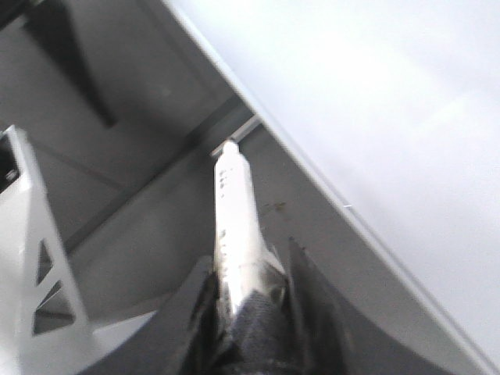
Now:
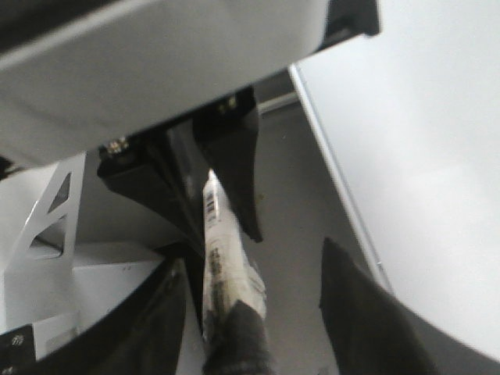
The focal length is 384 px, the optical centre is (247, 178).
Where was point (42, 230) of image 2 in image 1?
[39, 302]
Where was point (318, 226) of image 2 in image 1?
hidden
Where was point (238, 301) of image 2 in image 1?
moved
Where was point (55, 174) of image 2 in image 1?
[26, 245]
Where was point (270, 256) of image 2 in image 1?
[311, 262]
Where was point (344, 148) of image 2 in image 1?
[277, 118]
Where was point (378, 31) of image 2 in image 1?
out of view
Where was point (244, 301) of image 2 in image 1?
moved
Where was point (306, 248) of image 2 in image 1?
[344, 240]
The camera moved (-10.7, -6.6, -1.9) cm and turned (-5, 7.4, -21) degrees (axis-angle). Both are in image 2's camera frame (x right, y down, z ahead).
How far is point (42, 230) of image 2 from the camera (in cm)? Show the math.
Match in image 1: (39, 302)
Lens distortion: small
Without the rotation = (39, 302) rotated by (5, -7.4, 21) degrees = (-53, 179)
Disparity in x = -53 - 42 = -95 px
Pixels from centre = -53 - 247 = -300 px
Depth = (focal length × move right - pixels from centre × move ahead) / disparity = (384 × (-10.7) - (-300) × (-1.9)) / (-95) = (-4108.8 - 570) / (-95) = -4678.8 / (-95) = 49.3 cm
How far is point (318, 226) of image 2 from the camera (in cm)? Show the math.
Match in image 1: hidden, so can't triangulate
Depth by eye ≈ 117.3 cm
